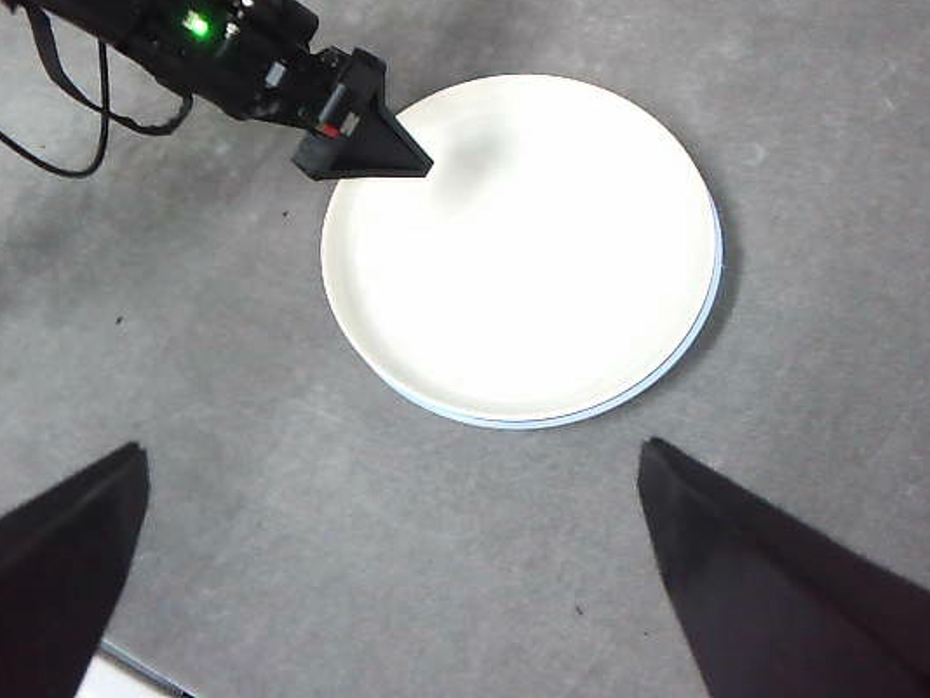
### lateral delta fingertips to the white plate at (x=519, y=248)
Give it in centimetres. Round it.
7 centimeters right

### how much further does the gripper need to advance to be level with the white plate at (x=519, y=248)
Give it in centimetres. Round it.
31 centimeters

